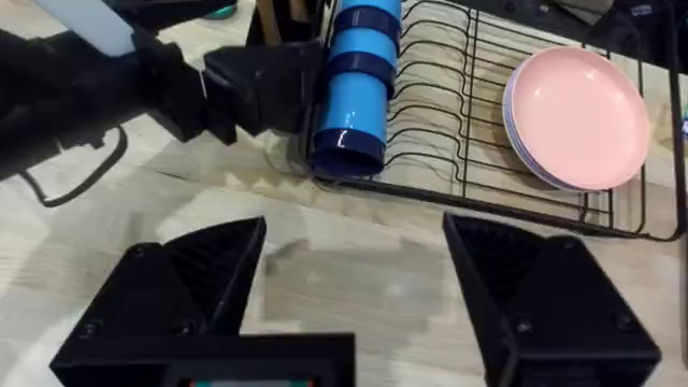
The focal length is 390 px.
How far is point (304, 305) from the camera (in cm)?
40.6
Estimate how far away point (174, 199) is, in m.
0.408
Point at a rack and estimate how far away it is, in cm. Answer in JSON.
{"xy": [455, 167], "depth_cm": 47.1}
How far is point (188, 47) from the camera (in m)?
0.447
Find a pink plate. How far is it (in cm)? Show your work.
Location: (582, 122)
Edge pixels: (524, 62), (635, 173)
Apparent size = sqrt((635 - 524)**2 + (173 - 62)**2) = 157 px
Actual size ~ 17.5 cm
Distance = focal length * actual size / apparent size = 390 * 17.5 / 157 = 43.5 cm
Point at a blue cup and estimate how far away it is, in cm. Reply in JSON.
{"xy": [349, 139], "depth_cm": 35.6}
